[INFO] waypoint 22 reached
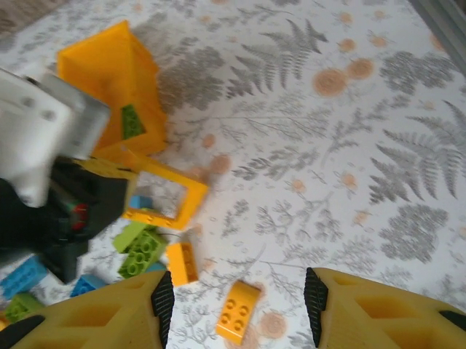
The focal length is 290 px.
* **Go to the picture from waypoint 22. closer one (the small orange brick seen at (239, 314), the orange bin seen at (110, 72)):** The small orange brick
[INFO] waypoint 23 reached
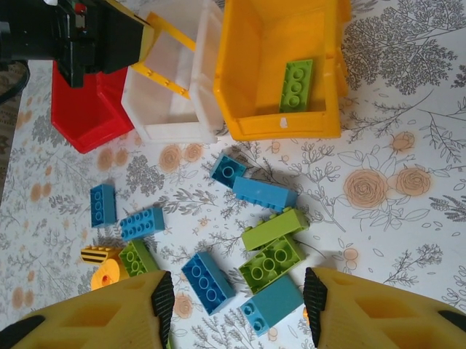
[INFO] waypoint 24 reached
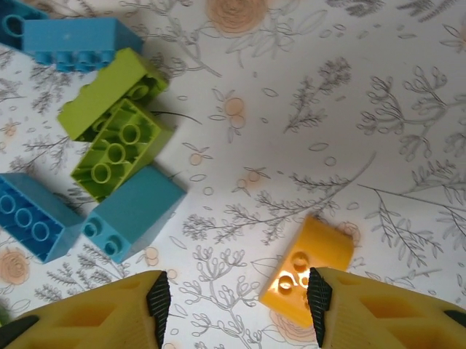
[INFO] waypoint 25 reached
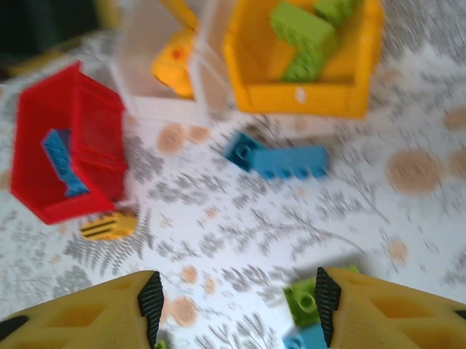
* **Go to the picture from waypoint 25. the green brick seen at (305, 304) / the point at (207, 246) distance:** 116 millimetres
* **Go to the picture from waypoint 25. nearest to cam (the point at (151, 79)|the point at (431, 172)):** The point at (431, 172)
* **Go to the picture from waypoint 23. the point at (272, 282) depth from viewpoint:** 283 millimetres
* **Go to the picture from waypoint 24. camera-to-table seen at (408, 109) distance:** 163 millimetres
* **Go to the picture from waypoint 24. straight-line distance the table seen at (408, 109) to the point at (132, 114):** 167 millimetres
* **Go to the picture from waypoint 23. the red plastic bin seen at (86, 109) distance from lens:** 495 millimetres
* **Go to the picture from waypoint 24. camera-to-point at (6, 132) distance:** 218 millimetres
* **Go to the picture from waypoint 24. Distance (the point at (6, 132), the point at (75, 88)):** 69 millimetres
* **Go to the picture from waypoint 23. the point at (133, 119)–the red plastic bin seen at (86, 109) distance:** 180 millimetres
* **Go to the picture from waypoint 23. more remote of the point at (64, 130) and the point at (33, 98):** The point at (33, 98)
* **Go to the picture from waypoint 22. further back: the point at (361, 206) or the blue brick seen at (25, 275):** The blue brick seen at (25, 275)
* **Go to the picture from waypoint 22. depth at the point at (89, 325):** 69 millimetres
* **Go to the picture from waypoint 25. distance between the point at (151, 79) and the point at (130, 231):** 186 millimetres
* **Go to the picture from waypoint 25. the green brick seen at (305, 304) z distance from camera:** 230 millimetres
